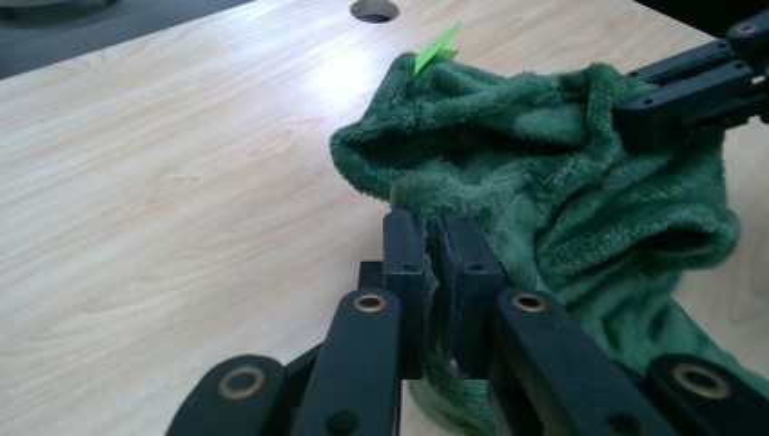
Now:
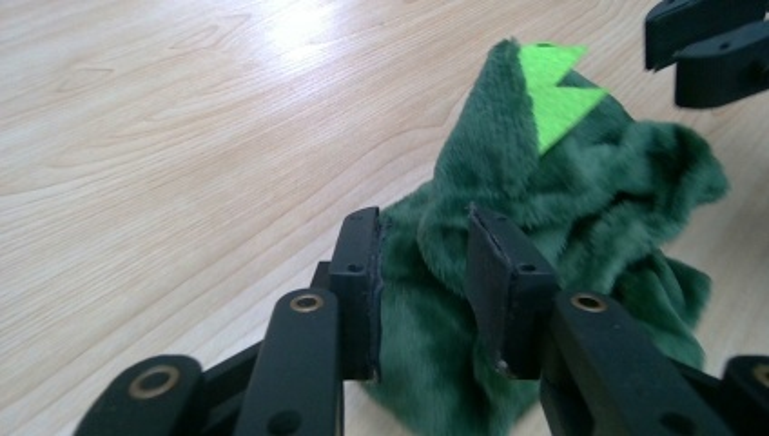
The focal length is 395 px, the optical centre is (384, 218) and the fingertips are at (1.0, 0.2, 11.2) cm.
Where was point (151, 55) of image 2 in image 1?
[232, 163]
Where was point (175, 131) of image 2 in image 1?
[253, 242]
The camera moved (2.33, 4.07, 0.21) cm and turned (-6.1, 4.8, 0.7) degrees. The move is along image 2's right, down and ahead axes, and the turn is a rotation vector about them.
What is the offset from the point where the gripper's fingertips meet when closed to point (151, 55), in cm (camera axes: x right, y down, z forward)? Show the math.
Same point in image 1: (232, 163)
Lens distortion: small
With the camera's turn undone = (232, 163) rotated by (6.1, -4.8, -0.7) degrees = (188, 119)
Parallax in y = 119 - 55 = 64 px
Pixels from centre = 119 - 218 = -99 px
Depth = (focal length * move down - pixels from centre * move ahead) / parallax = (395 * 4.07 - (-99) * 0.21) / 64 = (1607.65 - (-20.79)) / 64 = 1628.44 / 64 = 25.4 cm
Right of the camera ≈ -15.1 cm
Down from the camera ≈ -10.6 cm
Offset = (right, down, depth) - fingertips = (-15.1, -10.6, 25.4) - (1.0, 0.2, 11.2) = (-16.1, -10.8, 14.2) cm
If I closed now, would that point be between the fingertips? no
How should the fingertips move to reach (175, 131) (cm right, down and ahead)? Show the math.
Same point in image 1: (253, 242)
Lens distortion: small
With the camera's turn undone = (253, 242) rotated by (6.1, -4.8, -0.7) degrees = (215, 202)
Parallax in y = 202 - 131 = 71 px
Pixels from centre = 202 - 218 = -16 px
Depth = (focal length * move down - pixels from centre * move ahead) / parallax = (395 * 4.07 - (-16) * 0.21) / 71 = (1607.65 - (-3.36)) / 71 = 1611.01 / 71 = 22.7 cm
Right of the camera ≈ -12.2 cm
Down from the camera ≈ -5.0 cm
Offset = (right, down, depth) - fingertips = (-12.2, -5.0, 22.7) - (1.0, 0.2, 11.2) = (-13.2, -5.2, 11.5) cm
If I closed now, would that point be between the fingertips? no
